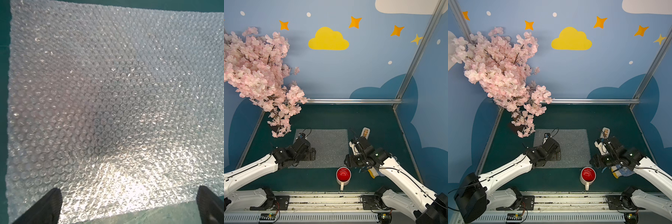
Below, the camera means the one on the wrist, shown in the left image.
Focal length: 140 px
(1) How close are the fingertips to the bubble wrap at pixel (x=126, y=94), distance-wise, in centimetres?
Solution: Around 13.1 cm, I'd say.
